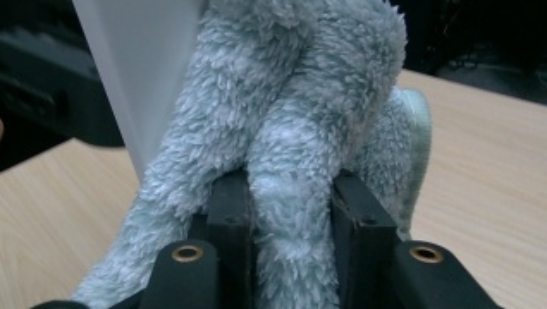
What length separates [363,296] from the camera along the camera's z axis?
0.077 meters

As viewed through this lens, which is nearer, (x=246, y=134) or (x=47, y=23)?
(x=246, y=134)

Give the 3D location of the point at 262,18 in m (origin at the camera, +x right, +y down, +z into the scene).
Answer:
(-0.003, -0.031, 0.085)

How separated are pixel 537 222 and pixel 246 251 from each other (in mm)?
333

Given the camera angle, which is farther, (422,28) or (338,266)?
(422,28)

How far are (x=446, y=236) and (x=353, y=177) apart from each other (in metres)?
0.254

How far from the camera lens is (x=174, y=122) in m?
0.089

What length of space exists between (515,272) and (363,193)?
261 millimetres

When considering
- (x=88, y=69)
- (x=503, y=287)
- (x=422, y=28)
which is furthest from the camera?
(x=422, y=28)

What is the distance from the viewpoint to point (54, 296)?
0.918ft

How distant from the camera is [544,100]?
1674 millimetres

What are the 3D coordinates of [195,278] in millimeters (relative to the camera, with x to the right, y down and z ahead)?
(-13, 21, 61)

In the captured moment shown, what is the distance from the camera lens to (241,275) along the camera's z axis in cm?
7.4

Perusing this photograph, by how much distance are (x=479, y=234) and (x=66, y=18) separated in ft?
1.057

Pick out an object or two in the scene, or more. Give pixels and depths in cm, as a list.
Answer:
- post (136,59): 9.4 cm

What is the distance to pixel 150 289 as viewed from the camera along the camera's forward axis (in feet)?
0.191

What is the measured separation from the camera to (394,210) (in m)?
0.123

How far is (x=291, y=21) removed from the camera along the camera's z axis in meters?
0.086
